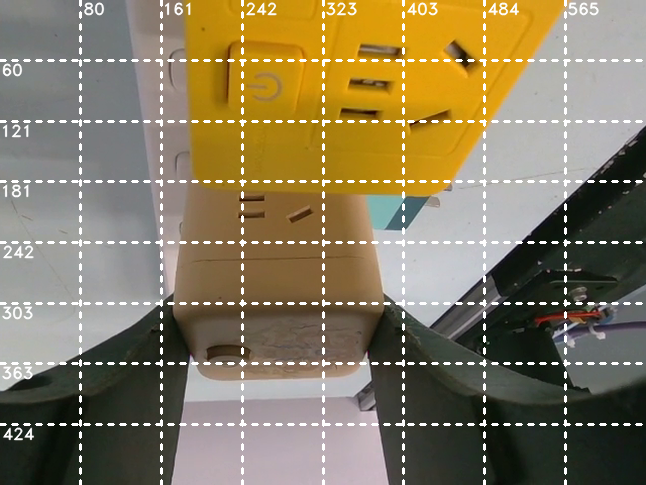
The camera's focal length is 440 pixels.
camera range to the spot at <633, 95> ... 0.21 m
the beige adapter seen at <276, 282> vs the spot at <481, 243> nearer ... The beige adapter seen at <276, 282>
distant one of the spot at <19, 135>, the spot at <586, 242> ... The spot at <586, 242>
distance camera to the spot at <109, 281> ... 0.28 m
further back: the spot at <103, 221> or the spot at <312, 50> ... The spot at <103, 221>
